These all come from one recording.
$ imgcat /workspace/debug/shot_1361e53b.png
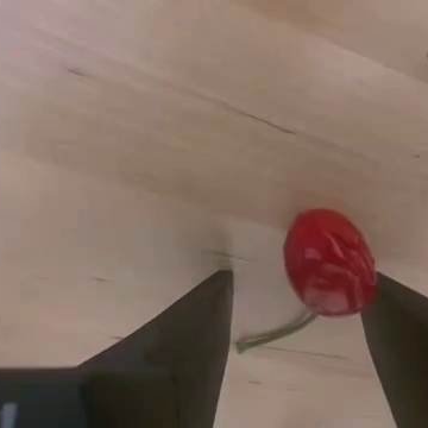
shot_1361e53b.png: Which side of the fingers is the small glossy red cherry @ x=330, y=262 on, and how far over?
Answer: Right: 5mm
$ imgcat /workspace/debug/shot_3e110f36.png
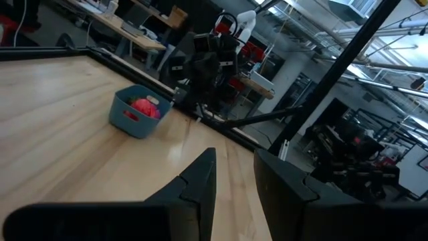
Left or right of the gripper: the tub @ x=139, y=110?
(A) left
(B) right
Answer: (A)
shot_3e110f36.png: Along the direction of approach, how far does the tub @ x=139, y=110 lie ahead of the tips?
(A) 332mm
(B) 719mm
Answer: (A)
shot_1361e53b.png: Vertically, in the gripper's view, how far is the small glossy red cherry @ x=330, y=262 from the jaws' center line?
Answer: Up: 14mm
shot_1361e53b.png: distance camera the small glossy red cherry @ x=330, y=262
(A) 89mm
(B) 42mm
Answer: (A)
